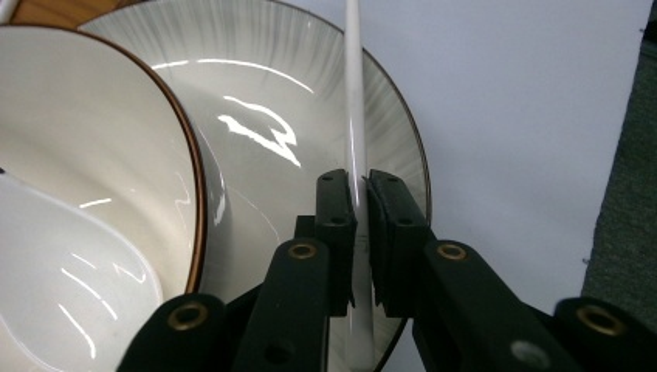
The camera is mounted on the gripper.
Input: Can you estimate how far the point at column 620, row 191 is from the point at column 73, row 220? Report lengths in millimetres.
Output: 1050
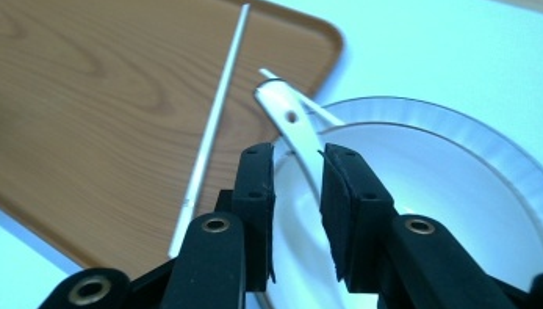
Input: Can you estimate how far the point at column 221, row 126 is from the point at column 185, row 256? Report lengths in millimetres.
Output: 194
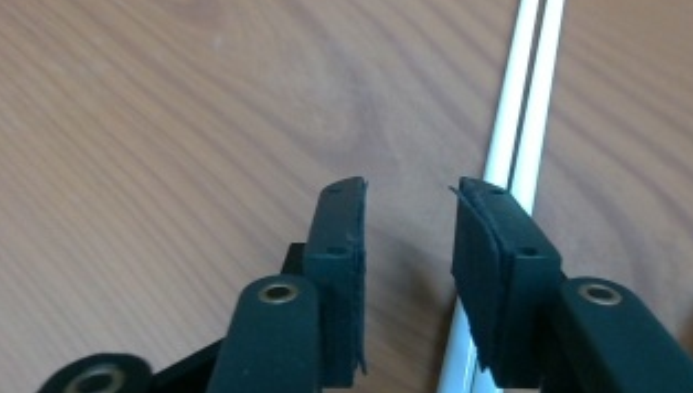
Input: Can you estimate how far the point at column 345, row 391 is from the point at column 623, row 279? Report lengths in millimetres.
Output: 75
